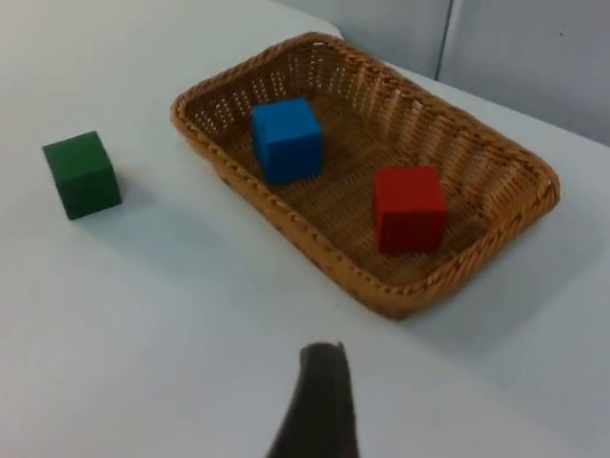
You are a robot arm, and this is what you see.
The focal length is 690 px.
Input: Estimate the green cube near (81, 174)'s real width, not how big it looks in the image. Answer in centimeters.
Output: 4.8
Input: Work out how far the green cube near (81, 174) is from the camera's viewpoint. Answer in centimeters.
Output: 57.5
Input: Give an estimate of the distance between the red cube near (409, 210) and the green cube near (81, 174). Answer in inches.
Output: 10.5
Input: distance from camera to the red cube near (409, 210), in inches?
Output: 20.5
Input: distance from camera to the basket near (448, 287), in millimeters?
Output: 473
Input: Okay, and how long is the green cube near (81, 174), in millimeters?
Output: 68
